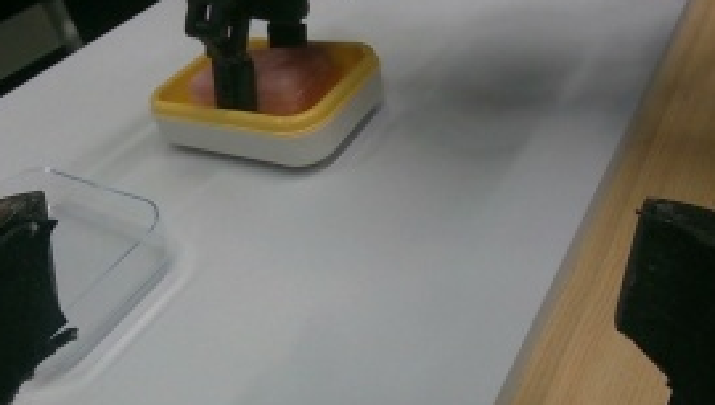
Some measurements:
* **camera depth of pixel column 282, row 149:** 311 mm
* **pixel column 139, row 234 distance from viewpoint:** 304 mm
* **direct distance pixel column 382, row 67–pixel column 364, row 231:** 168 mm
* **Euclidean pixel column 139, row 234–pixel column 46, row 35:** 1992 mm
